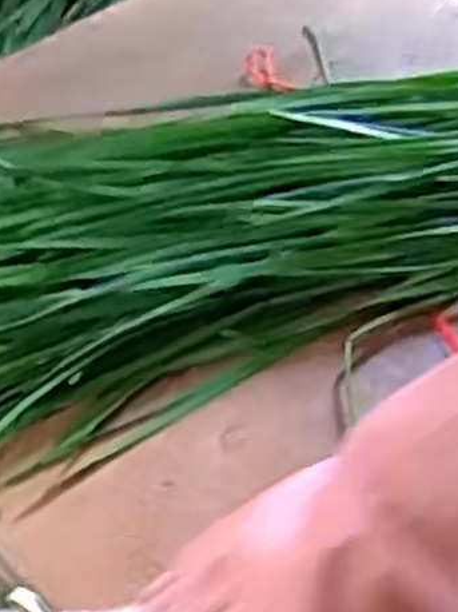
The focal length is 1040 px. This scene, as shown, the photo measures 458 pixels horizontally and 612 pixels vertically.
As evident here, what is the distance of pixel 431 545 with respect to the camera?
33.6 centimetres

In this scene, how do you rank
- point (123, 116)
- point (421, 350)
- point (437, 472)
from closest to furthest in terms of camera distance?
point (437, 472), point (421, 350), point (123, 116)

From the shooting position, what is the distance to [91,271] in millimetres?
613

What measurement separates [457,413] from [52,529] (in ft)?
0.810

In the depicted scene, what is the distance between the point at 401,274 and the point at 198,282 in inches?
4.85

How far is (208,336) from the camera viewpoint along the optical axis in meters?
0.600

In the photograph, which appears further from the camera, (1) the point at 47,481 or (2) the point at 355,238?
(2) the point at 355,238

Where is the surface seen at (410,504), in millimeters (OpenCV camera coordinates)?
(62, 67, 347)

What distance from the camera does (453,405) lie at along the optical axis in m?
0.364

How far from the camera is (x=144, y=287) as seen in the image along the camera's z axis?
598mm

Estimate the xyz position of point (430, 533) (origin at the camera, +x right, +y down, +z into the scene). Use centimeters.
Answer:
(6.7, 7.5, 33.8)

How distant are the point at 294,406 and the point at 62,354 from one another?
13.2 centimetres

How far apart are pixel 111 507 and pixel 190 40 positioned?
47.1 centimetres

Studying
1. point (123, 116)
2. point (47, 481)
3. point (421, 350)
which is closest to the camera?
point (47, 481)

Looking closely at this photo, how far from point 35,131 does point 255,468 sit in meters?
0.337

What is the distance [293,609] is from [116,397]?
0.886 ft

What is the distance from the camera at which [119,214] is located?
0.641m

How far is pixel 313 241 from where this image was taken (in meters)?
0.622

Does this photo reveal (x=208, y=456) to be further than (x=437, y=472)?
Yes

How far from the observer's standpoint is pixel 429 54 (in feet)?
2.851

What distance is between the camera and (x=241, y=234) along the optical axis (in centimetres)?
62.4

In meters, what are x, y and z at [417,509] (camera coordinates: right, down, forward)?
(0.064, 0.069, 0.345)

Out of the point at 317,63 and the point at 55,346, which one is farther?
the point at 317,63
